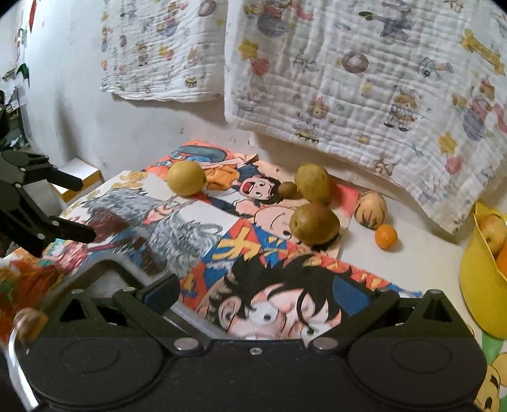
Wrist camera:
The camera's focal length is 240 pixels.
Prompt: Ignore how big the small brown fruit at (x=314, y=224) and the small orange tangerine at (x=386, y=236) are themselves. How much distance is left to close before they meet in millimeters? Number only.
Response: 64

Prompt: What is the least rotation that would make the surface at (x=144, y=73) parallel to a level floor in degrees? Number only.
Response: 90

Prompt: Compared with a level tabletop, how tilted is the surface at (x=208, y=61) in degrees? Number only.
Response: 88

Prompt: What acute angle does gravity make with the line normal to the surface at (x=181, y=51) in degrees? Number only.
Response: 84

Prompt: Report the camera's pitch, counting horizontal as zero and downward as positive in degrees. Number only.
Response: 38

